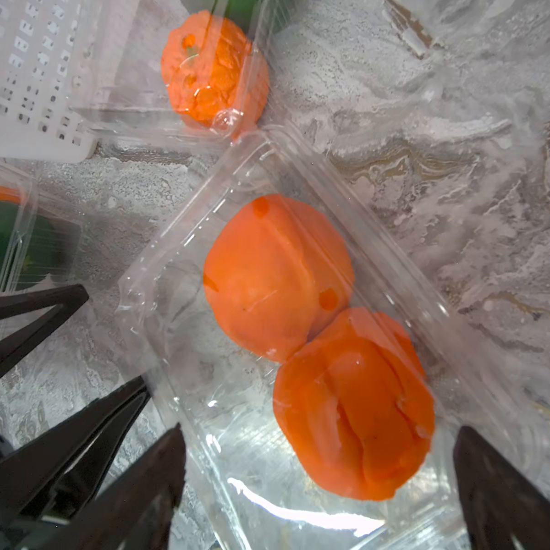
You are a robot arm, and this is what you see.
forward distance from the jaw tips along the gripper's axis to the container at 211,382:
100 millimetres
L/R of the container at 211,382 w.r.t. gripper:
left
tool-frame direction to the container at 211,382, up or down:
down
